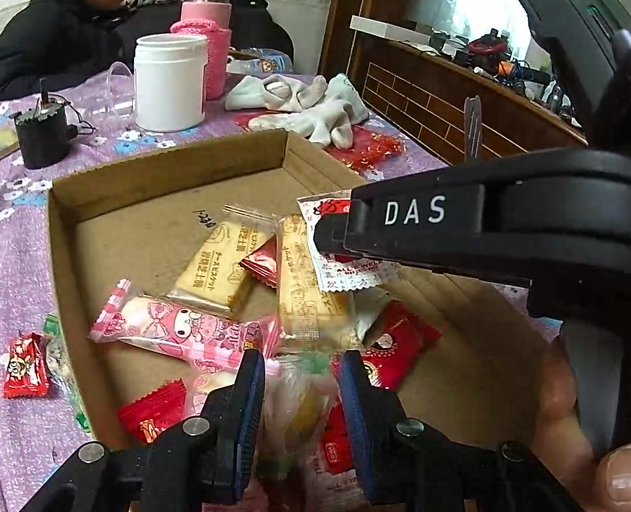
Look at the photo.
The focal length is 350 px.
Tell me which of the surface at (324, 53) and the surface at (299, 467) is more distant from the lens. surface at (324, 53)
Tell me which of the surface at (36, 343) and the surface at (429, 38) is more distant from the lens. surface at (429, 38)
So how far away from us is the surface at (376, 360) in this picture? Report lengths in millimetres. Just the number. 161
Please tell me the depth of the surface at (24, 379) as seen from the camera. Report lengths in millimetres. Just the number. 122
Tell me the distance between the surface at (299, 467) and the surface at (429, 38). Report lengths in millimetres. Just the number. 1397
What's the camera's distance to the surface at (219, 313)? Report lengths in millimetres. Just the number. 174
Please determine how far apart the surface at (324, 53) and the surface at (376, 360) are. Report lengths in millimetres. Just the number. 1612
